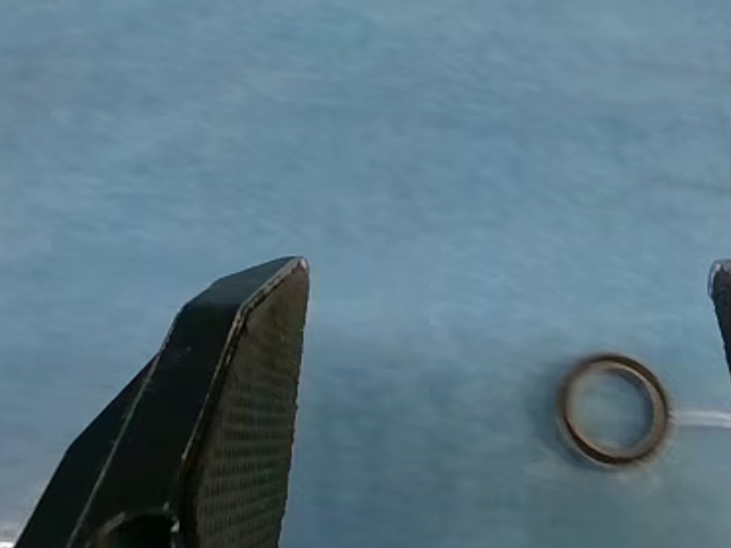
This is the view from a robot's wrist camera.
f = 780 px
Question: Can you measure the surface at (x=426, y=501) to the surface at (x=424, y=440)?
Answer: The straight-line distance between the surface at (x=426, y=501) and the surface at (x=424, y=440) is 1.0 cm.

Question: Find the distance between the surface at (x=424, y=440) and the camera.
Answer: The distance from the camera to the surface at (x=424, y=440) is 13.6 cm.

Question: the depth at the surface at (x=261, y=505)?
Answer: The camera depth at the surface at (x=261, y=505) is 8.2 cm.

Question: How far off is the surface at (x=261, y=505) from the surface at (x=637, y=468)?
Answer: Between the surface at (x=637, y=468) and the surface at (x=261, y=505), the distance is 7.8 cm.

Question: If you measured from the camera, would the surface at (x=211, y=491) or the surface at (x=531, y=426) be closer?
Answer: For the surface at (x=211, y=491) versus the surface at (x=531, y=426), closer to the camera is the surface at (x=211, y=491).

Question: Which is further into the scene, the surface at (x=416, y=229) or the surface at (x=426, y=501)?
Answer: Between the surface at (x=416, y=229) and the surface at (x=426, y=501), the greater distance from the camera belongs to the surface at (x=416, y=229).

